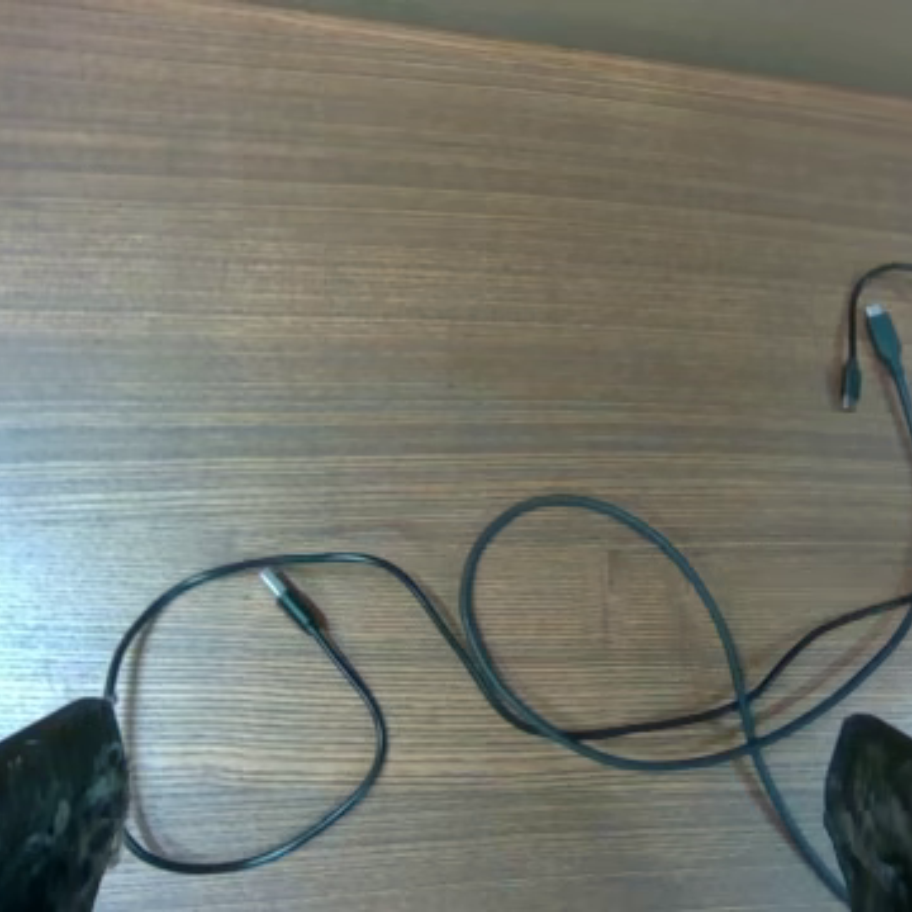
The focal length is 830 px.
I want to know the distance between the gripper fingertips and the small plug at (x=297, y=606).
251 mm
